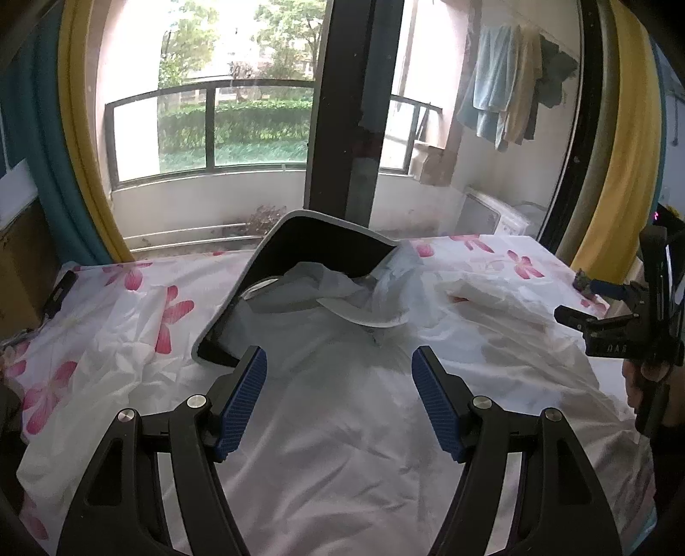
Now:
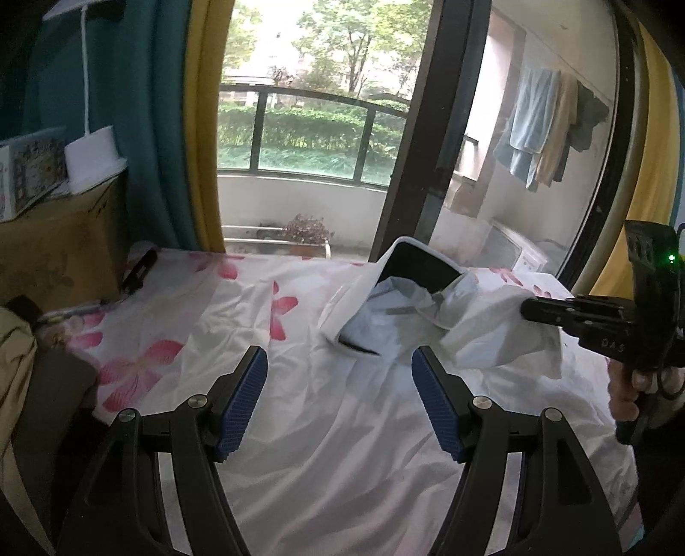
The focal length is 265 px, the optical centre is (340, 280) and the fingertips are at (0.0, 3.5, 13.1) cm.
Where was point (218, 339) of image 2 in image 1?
[105, 357]
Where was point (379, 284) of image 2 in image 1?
[287, 273]
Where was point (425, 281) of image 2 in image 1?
[345, 262]
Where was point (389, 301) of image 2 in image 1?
[288, 294]
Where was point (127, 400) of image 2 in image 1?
[39, 422]
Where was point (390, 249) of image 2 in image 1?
[273, 228]
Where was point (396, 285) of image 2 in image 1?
[307, 272]
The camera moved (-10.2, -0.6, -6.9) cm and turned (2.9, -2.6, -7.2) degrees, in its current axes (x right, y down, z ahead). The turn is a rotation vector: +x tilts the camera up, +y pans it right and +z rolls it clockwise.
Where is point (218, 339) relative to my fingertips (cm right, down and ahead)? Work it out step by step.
Same point in image 1: (105, 357)
Lens distortion: too large to triangulate
Estimated depth ≈ 25.5 cm
Right of the camera ≈ -12.9 cm
Down from the camera ≈ 6.2 cm
From the fingertips = (right, down, depth) − fingertips = (-12.9, 6.2, 25.5) − (0.0, 3.5, 13.1) = (-12.9, 2.7, 12.4) cm
Is that point where the fingertips would close? no
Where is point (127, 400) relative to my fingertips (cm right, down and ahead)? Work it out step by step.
Same point in image 1: (39, 422)
Lens distortion: too large to triangulate
Estimated depth ≈ 16.1 cm
Right of the camera ≈ -19.2 cm
Down from the camera ≈ 10.8 cm
From the fingertips = (right, down, depth) − fingertips = (-19.2, 10.8, 16.1) − (0.0, 3.5, 13.1) = (-19.2, 7.3, 3.0) cm
Is that point where the fingertips would close? no
